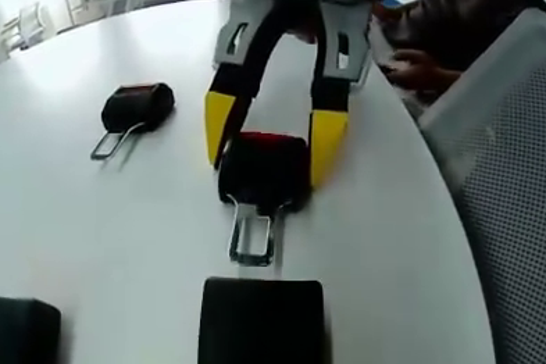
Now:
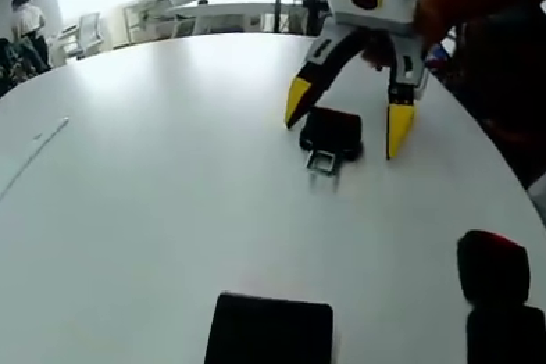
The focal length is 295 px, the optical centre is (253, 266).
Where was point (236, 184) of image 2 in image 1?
[49, 175]
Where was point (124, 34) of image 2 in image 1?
[66, 17]
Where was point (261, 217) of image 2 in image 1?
[56, 204]
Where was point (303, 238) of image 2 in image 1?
[79, 217]
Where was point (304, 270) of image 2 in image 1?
[72, 248]
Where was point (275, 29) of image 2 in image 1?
out of view
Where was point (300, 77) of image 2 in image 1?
moved
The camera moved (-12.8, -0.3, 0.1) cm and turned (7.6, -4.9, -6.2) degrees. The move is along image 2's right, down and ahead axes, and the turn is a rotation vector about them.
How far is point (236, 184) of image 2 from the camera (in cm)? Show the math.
Same point in image 1: (49, 175)
Lens distortion: too large to triangulate
Depth: about 20.9 cm
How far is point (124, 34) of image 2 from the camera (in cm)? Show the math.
Same point in image 1: (66, 17)
Lens distortion: too large to triangulate
Depth: about 269.0 cm
